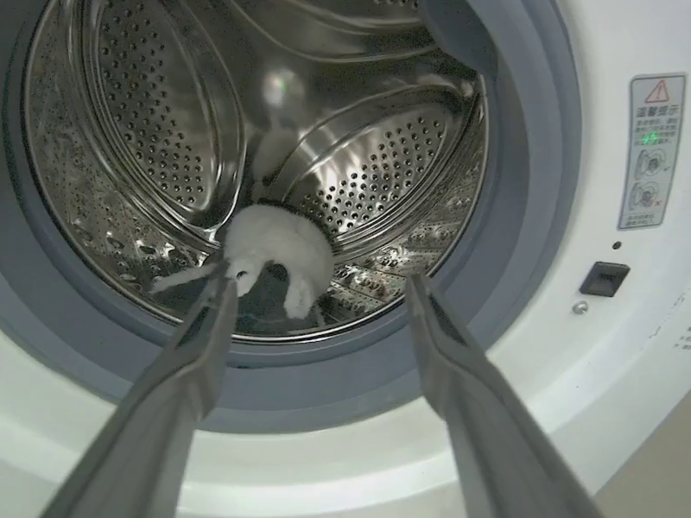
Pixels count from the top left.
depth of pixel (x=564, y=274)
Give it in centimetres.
25.2cm
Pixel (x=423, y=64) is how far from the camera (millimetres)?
539mm
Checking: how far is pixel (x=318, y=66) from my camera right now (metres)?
0.532m
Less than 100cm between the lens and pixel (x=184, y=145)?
yes
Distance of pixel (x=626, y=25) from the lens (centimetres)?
18.3cm
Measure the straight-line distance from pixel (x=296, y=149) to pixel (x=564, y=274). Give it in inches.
16.6in
